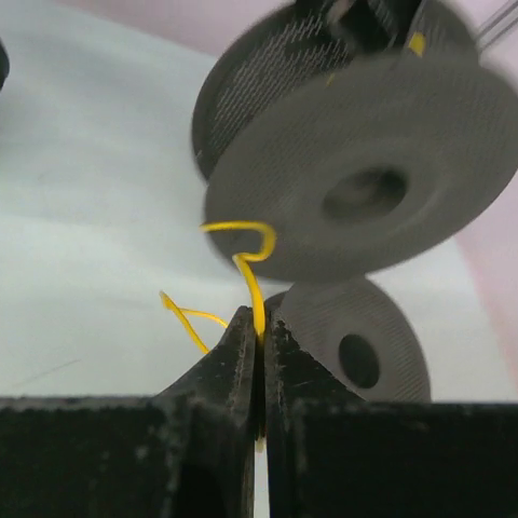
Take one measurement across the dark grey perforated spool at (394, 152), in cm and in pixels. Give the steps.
Physical size ≈ 14.9 cm
Edges: (257, 221), (516, 91)
Size in the image = √((516 − 257)² + (221 − 91)²) = 290 px
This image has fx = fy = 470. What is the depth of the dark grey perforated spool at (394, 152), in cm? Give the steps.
Distance from the camera = focal length × physical size ÷ size in the image = 470 × 14.9 ÷ 290 = 24.1 cm
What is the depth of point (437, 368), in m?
0.617
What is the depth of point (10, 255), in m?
0.375
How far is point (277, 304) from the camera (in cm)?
46.7
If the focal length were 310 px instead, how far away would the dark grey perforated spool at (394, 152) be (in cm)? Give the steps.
Distance from the camera = focal length × physical size ÷ size in the image = 310 × 14.9 ÷ 290 = 15.9 cm
